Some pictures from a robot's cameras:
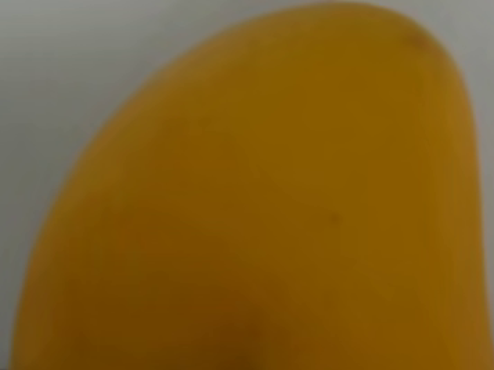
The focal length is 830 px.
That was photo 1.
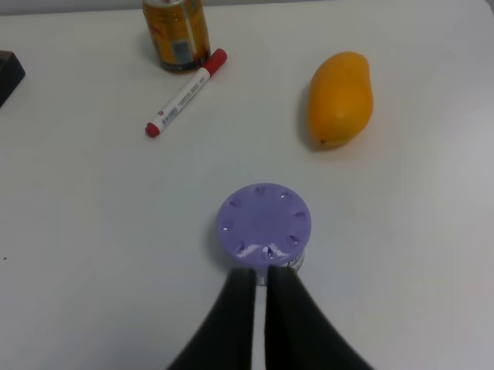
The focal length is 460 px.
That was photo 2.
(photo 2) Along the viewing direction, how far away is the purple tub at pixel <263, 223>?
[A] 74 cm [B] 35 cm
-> [B] 35 cm
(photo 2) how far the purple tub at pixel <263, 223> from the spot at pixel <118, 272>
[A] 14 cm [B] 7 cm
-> [A] 14 cm
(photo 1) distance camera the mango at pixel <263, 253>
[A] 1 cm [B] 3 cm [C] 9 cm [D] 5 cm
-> [C] 9 cm
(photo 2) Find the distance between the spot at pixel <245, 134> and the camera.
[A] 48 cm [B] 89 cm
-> [A] 48 cm
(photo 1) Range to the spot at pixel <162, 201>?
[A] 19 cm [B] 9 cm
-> [B] 9 cm
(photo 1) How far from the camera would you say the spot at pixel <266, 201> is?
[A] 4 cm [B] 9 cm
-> [B] 9 cm
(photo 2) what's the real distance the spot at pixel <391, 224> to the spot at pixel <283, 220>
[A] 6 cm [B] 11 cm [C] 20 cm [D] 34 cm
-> [B] 11 cm
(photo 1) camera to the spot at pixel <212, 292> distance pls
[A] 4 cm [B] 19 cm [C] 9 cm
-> [C] 9 cm
